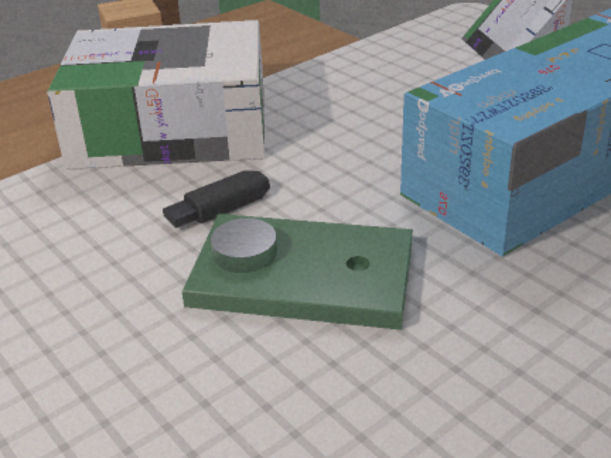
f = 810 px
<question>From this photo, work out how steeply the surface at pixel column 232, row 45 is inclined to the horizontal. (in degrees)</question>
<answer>roughly 0°</answer>
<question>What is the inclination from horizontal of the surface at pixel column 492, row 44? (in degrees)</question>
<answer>roughly 49°</answer>
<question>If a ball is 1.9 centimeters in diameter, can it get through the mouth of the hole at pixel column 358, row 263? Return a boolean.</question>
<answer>false</answer>
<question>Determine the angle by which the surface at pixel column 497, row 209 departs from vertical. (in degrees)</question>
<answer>roughly 0°</answer>
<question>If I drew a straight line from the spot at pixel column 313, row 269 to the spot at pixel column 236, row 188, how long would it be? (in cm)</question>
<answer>roughly 6.7 centimeters</answer>
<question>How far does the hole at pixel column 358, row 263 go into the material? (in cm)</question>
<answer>roughly 0.4 centimeters</answer>
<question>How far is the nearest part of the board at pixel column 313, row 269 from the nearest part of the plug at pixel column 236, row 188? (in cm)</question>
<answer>roughly 0.6 centimeters</answer>
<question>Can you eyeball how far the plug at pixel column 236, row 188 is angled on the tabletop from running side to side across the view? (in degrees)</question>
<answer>roughly 36°</answer>
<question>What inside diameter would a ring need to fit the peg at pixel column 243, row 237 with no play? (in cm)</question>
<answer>roughly 2.6 centimeters</answer>
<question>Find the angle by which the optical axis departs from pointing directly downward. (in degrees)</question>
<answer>roughly 54°</answer>
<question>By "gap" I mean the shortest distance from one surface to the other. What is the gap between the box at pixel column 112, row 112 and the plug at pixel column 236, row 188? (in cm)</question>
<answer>roughly 2.3 centimeters</answer>
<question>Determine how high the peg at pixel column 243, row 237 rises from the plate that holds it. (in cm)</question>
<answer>roughly 0.8 centimeters</answer>
